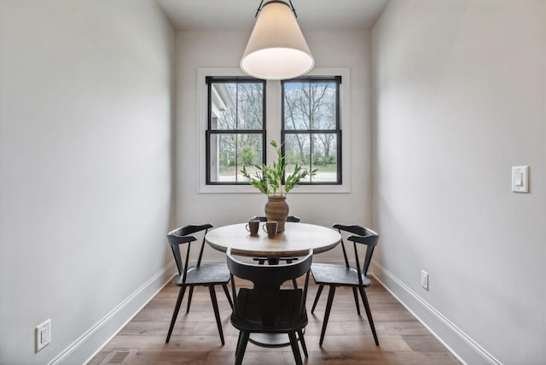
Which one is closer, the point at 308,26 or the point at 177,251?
the point at 177,251

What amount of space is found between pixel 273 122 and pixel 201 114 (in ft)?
2.71

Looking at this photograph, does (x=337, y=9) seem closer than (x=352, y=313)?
No

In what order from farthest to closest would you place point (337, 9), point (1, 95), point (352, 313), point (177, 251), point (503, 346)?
point (337, 9) > point (352, 313) > point (177, 251) > point (503, 346) > point (1, 95)

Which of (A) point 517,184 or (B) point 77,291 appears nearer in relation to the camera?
(A) point 517,184

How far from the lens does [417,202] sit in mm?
2240

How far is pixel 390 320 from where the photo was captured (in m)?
2.21

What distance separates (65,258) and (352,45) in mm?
3320

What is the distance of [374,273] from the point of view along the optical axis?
3213mm

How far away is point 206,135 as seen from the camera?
10.7 feet

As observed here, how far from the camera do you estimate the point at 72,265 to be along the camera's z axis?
1.59m

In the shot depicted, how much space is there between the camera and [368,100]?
10.6 ft

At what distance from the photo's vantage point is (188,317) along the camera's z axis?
2.24 metres

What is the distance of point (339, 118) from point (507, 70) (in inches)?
78.1

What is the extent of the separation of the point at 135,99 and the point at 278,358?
2200 mm

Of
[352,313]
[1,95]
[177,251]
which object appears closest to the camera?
[1,95]

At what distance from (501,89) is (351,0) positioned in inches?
73.7

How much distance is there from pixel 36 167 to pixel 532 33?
7.79 ft

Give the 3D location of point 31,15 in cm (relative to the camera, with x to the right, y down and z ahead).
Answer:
(-115, -79, 134)

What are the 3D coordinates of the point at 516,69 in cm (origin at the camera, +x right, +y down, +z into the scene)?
(115, -53, 132)

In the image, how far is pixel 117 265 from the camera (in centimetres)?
204

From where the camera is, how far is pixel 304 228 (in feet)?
7.14

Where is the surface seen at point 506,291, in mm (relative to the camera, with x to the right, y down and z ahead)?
(1164, 545, 1399)
